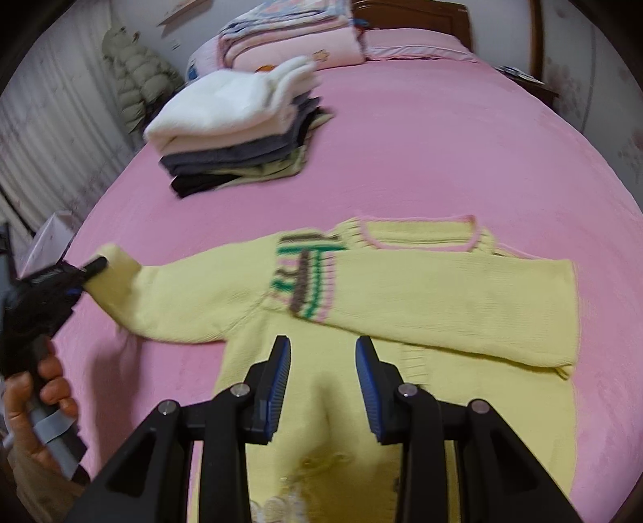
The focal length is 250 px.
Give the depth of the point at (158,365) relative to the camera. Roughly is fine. 21 centimeters.
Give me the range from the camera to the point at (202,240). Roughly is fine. 32 centimeters.
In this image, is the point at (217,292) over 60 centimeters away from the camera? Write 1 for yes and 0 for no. 0
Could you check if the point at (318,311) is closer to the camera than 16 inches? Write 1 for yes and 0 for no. 1
